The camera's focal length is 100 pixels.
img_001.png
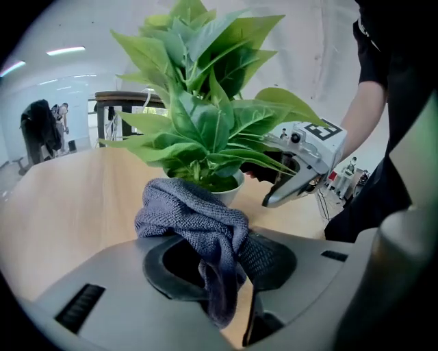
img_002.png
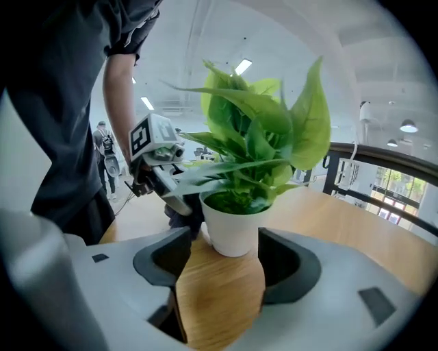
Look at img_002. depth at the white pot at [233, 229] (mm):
131
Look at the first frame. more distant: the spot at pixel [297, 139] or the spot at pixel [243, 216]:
spot at pixel [297, 139]
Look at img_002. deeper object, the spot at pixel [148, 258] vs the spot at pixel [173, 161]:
spot at pixel [173, 161]
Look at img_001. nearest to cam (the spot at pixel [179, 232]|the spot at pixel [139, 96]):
spot at pixel [179, 232]
